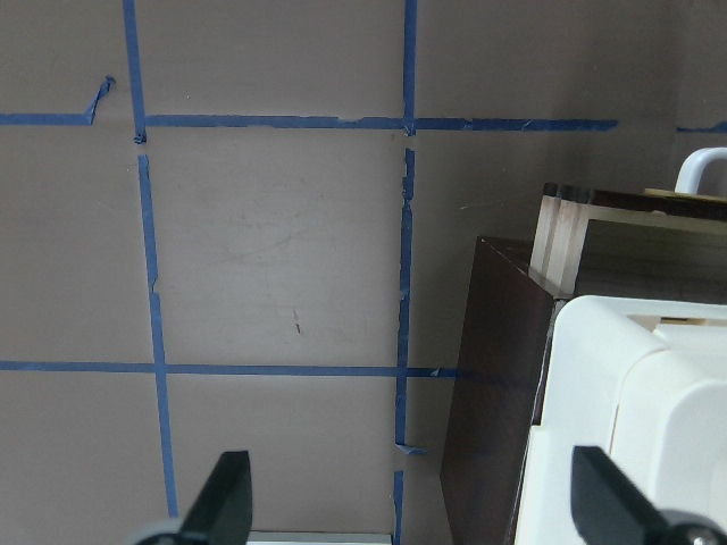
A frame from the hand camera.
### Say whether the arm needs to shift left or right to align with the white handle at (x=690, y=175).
right

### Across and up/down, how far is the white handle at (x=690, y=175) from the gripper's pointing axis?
247mm to the right, then 107mm up

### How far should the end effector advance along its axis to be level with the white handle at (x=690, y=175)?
about 282mm

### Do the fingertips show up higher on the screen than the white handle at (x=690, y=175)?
no

